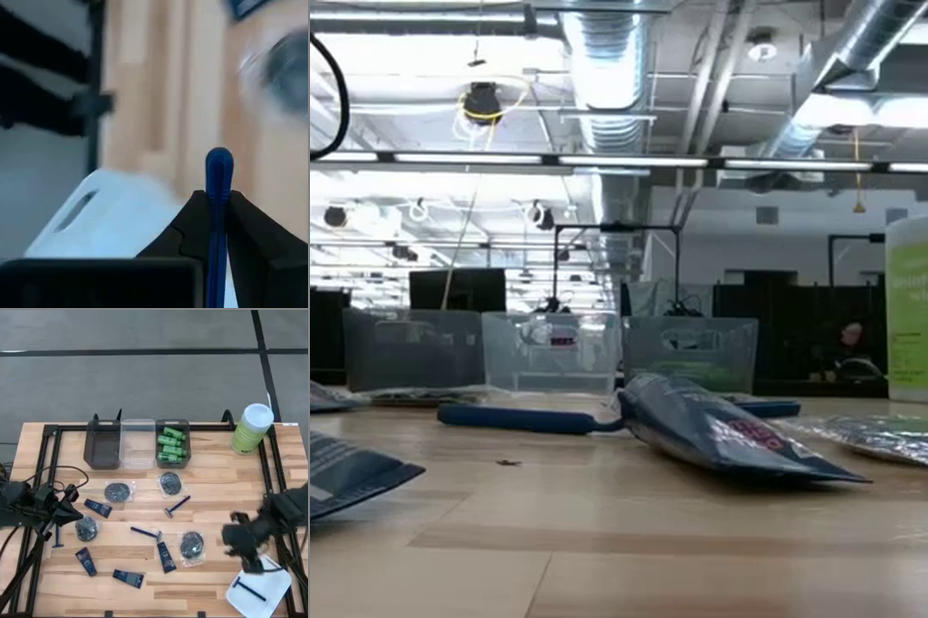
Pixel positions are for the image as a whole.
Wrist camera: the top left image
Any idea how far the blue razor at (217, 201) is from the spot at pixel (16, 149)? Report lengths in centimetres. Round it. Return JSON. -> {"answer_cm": 147}
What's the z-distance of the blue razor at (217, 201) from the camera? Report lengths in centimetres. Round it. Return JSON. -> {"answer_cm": 10}
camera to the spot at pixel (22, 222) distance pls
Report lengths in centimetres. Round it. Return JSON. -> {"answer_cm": 138}
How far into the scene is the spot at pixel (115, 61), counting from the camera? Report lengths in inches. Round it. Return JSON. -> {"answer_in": 13}
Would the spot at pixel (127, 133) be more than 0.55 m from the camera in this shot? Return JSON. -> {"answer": false}
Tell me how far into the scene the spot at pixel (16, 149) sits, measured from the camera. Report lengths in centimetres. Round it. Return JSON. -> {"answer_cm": 141}
